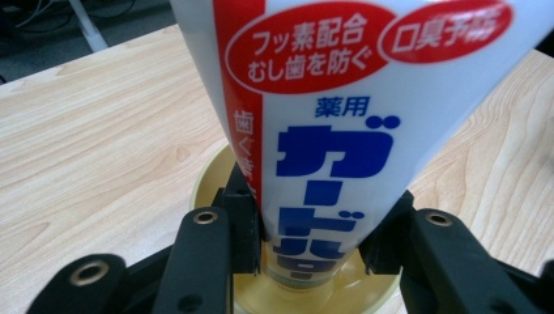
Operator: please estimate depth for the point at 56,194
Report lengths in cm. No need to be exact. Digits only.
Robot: 21
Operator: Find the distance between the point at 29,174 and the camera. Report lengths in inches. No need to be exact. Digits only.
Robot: 9
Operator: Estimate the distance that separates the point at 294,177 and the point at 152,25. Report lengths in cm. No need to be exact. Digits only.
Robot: 160
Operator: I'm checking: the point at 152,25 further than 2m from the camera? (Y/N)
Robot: N.
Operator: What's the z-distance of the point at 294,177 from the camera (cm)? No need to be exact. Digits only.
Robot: 6
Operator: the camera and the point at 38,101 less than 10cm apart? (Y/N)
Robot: N.
